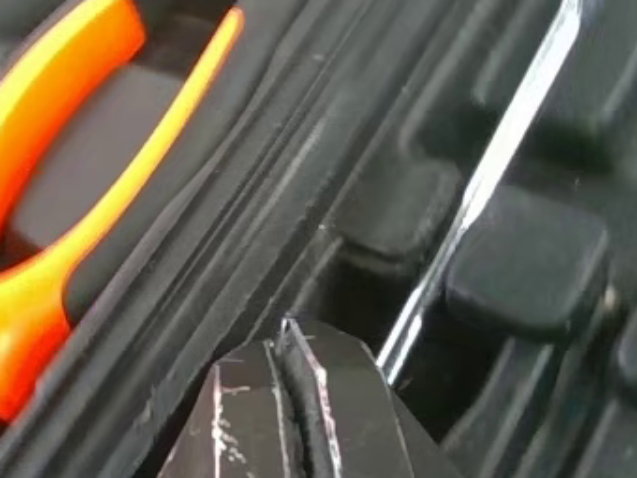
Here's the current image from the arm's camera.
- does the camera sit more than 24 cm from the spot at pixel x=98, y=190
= no
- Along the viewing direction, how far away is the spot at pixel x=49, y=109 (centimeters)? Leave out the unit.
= 11.2
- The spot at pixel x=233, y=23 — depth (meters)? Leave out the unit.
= 0.116
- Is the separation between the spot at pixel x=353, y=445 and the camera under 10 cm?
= yes
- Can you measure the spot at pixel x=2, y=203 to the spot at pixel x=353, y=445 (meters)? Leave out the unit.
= 0.070
